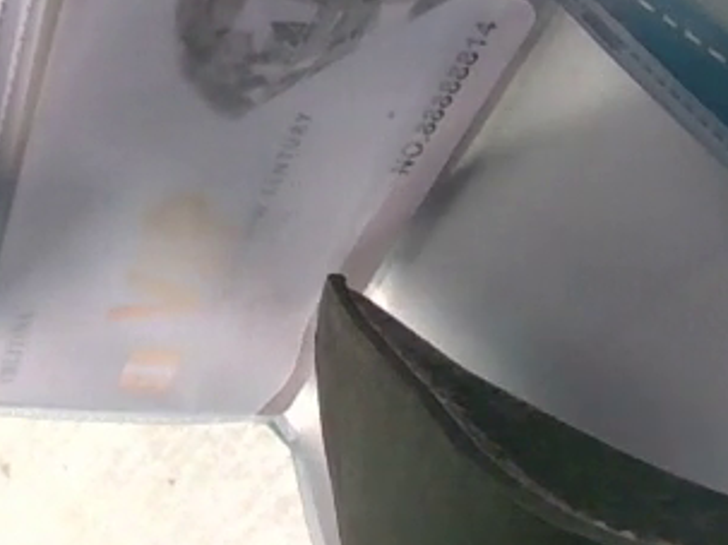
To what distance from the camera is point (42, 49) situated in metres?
0.113

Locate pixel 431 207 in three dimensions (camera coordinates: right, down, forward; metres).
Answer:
(0.009, -0.010, 0.157)

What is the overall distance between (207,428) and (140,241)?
3.13 inches

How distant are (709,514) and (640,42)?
70 millimetres

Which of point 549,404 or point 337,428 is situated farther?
point 549,404

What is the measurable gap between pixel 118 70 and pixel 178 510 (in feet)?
0.433

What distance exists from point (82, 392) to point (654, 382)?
0.267ft

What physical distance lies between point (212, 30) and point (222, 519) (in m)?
0.131

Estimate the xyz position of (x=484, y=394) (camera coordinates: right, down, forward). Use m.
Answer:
(0.011, 0.012, 0.107)

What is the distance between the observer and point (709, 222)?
142 mm

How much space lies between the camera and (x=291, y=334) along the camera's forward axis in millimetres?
156

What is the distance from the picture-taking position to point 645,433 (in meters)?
0.163

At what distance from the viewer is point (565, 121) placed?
14.2 cm

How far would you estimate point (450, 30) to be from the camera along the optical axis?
126 millimetres

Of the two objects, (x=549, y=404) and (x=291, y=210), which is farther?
(x=549, y=404)

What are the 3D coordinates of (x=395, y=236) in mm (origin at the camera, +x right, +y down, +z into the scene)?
(4, -5, 151)

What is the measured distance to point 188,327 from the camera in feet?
0.487

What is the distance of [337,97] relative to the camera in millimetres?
127

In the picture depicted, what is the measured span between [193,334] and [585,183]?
0.057 metres

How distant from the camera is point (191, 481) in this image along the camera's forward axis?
0.217 metres
